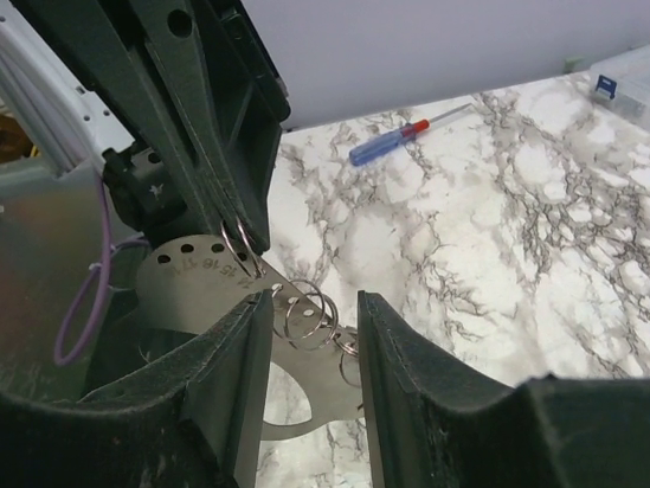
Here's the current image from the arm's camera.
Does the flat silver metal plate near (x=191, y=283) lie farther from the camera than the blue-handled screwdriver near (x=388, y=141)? No
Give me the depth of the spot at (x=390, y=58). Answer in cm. 70.6 centimetres
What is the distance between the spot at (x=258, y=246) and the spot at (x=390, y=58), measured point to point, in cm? 63.0 centimetres
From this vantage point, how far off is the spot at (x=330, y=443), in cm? 35.8 centimetres
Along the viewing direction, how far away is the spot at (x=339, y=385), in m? 0.193 metres
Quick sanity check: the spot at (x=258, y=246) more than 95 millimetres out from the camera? Yes
